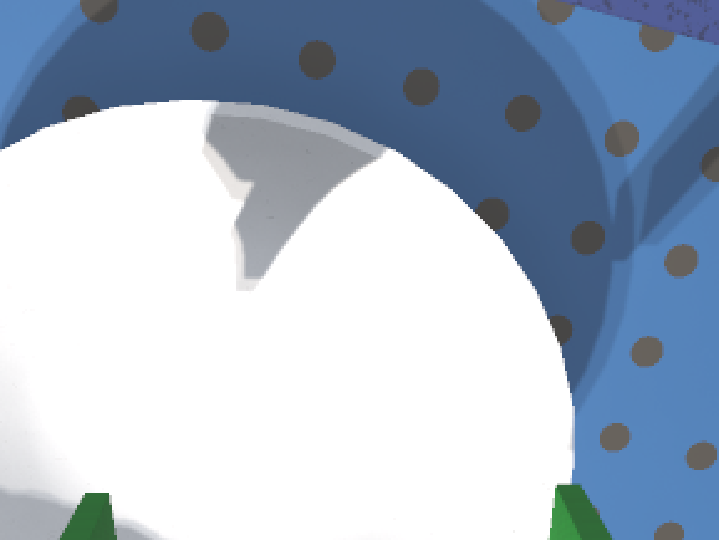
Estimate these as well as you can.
Is the bowl at 227,416 more distant from the camera than 400 millimetres? Yes or no?
=> no
depth of the spot at pixel 128,484
Use a full sentence.
=> The camera sees the spot at pixel 128,484 at a depth of 207 millimetres.
Less than 82 millimetres between the lens and the spot at pixel 677,160? Yes or no?
=> no
What's the camera depth reading for the spot at pixel 202,394? Use a full sentence.
=> The distance between the camera and the spot at pixel 202,394 comes out to 201 millimetres.
Along the viewing direction, how far away is the spot at pixel 409,250? Use a full sentence.
=> Seen from the camera, the spot at pixel 409,250 lies at a depth of 176 millimetres.
Calculate the distance from the bowl at 227,416 to the spot at pixel 409,250. Use a full sentence.
=> The direct distance between the bowl at 227,416 and the spot at pixel 409,250 works out to 79 millimetres.
Tell me the distance from the camera to the spot at pixel 160,451. Use a full sentence.
=> The spot at pixel 160,451 appears at a camera distance of 205 millimetres.
I want to know how far the spot at pixel 677,160 is from the spot at pixel 160,451. Use a full sentence.
=> The straight-line distance between the spot at pixel 677,160 and the spot at pixel 160,451 is 179 millimetres.
